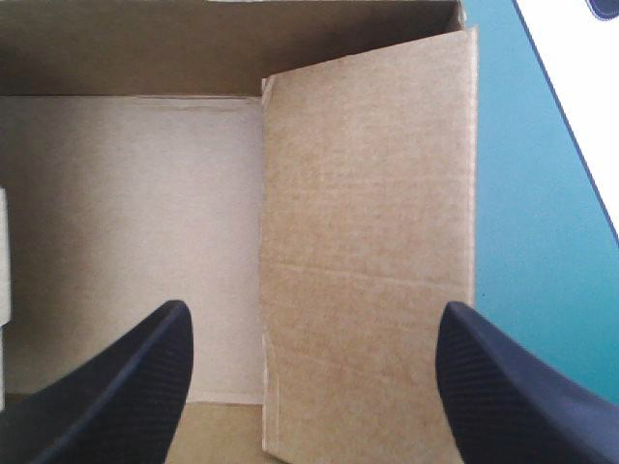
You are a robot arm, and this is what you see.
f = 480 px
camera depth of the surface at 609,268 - 26 cm
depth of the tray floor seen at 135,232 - 28 cm
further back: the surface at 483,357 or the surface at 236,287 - The surface at 236,287
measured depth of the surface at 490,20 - 27 cm
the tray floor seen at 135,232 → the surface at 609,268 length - 27 cm
